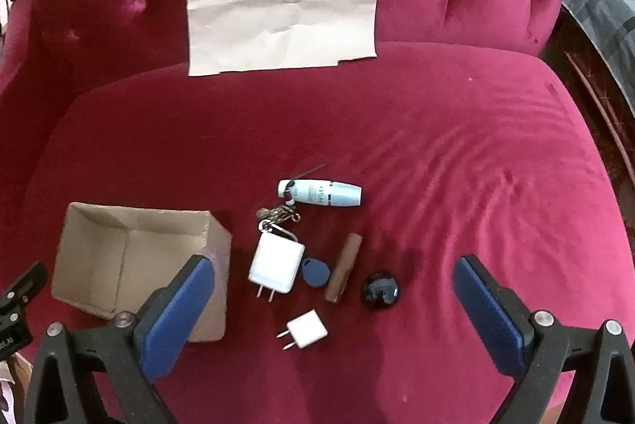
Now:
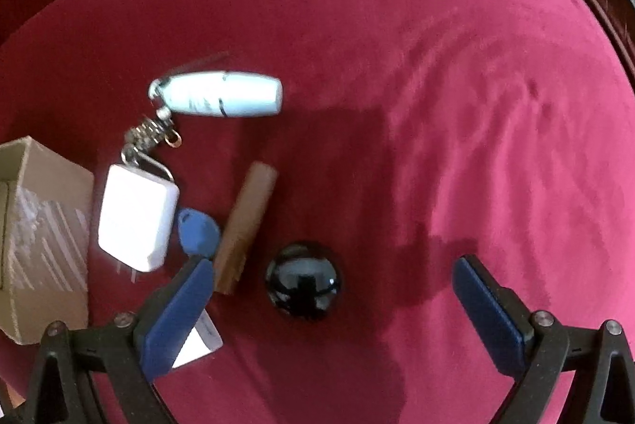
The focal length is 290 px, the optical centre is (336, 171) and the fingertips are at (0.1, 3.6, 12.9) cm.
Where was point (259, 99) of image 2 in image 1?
[350, 197]
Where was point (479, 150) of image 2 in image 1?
[470, 221]
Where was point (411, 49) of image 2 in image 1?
[431, 162]
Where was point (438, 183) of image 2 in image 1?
[446, 241]
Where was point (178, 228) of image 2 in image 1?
[302, 268]
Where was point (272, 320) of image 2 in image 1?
[359, 315]
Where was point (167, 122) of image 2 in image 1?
[292, 207]
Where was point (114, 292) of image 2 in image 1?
[251, 306]
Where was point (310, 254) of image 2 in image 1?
[385, 277]
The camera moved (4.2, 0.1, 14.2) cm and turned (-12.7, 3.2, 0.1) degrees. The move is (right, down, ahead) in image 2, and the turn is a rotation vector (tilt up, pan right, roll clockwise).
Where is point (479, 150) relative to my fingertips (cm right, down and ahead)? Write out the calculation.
Match in image 1: (470, 221)
Lens distortion: too large to triangulate
Depth by eye ≈ 17.4 cm
Right of the camera ≈ 9.4 cm
Down from the camera ≈ -1.4 cm
From the fingertips = (right, down, depth) - fingertips = (9.4, -1.4, 17.4) - (0.1, 3.6, 12.9) = (9.3, -5.0, 4.5) cm
Between the fingers? no
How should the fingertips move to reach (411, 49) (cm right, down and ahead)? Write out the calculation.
Match in image 1: (431, 162)
Lens distortion: too large to triangulate
Depth by eye ≈ 19.0 cm
Right of the camera ≈ 5.4 cm
Down from the camera ≈ -8.7 cm
From the fingertips = (right, down, depth) - fingertips = (5.4, -8.7, 19.0) - (0.1, 3.6, 12.9) = (5.3, -12.3, 6.1) cm
Between the fingers? no
